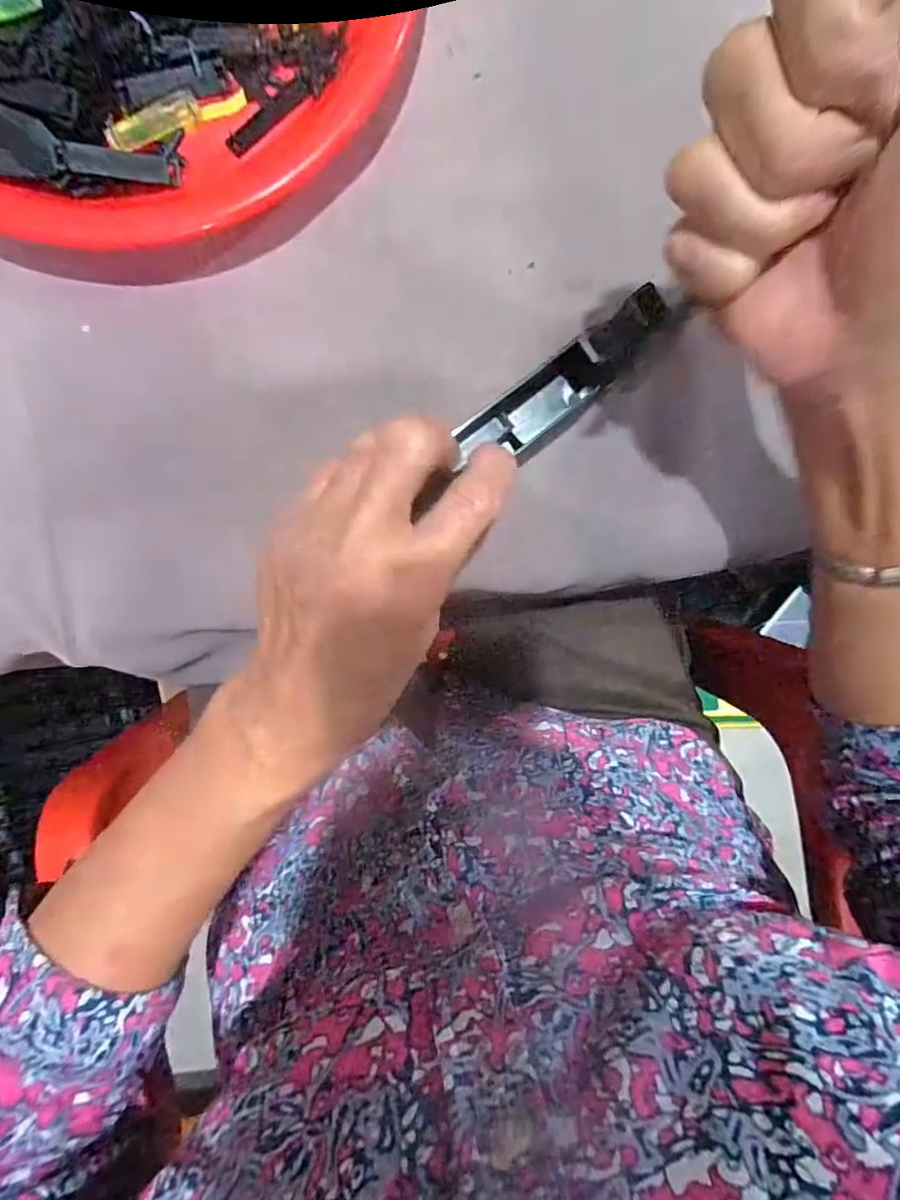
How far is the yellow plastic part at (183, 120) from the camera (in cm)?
24.5
